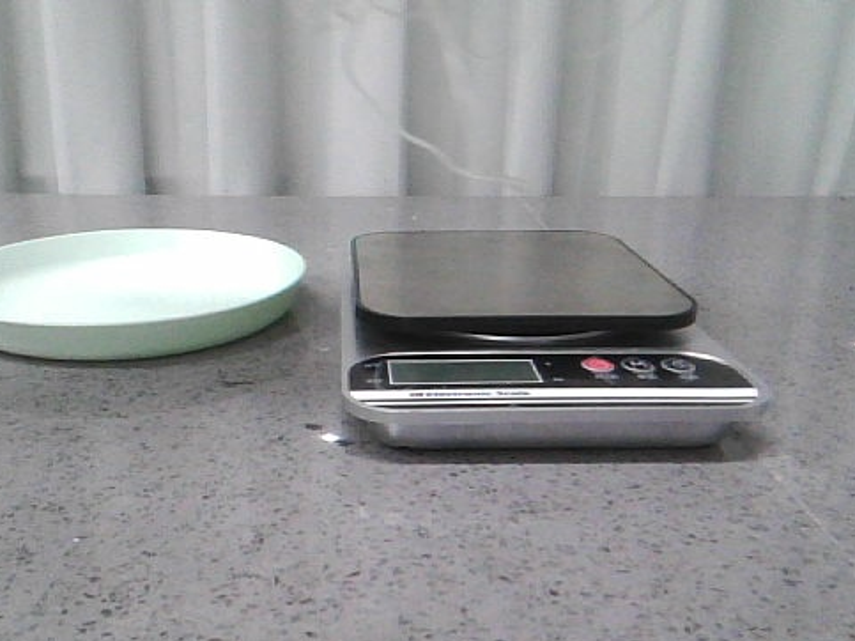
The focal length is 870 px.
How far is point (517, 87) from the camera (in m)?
0.730
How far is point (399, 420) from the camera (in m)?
0.286
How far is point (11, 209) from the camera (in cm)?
80.0
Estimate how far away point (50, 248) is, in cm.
51.2
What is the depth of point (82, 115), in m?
0.739
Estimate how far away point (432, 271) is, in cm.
84.7
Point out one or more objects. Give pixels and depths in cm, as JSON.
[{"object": "white pleated curtain", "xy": [362, 98], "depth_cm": 73.6}, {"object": "black silver kitchen scale", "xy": [496, 360], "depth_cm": 32.6}]
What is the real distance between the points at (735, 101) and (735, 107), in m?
0.005
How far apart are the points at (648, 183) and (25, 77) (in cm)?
57.3
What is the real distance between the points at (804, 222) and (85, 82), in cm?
63.6
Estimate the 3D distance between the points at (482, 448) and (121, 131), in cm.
58.3
